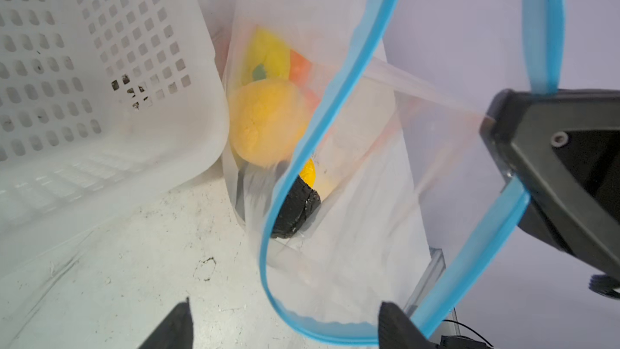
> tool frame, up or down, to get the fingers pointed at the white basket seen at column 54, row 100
up
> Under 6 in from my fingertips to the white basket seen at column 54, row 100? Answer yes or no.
no
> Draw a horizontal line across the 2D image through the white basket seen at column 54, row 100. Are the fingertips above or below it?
below
